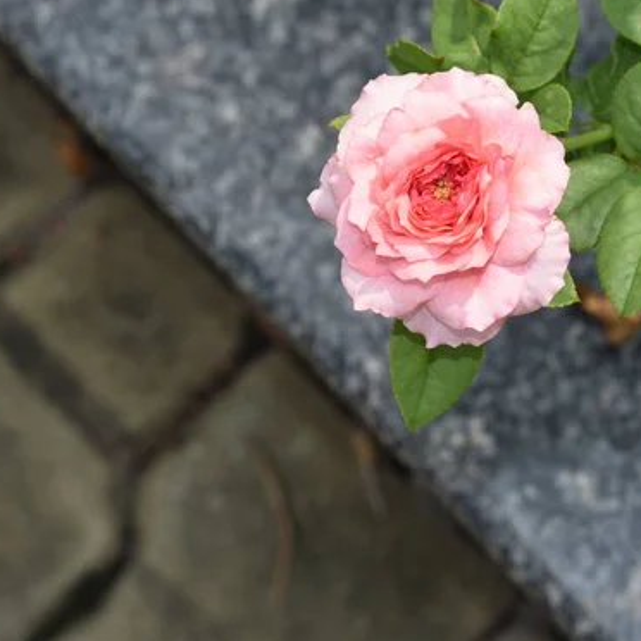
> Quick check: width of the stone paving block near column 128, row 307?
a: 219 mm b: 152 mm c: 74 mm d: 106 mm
d
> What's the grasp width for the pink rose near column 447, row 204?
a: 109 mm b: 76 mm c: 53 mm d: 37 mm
b
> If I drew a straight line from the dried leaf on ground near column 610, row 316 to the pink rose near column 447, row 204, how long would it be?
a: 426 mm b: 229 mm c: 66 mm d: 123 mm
b
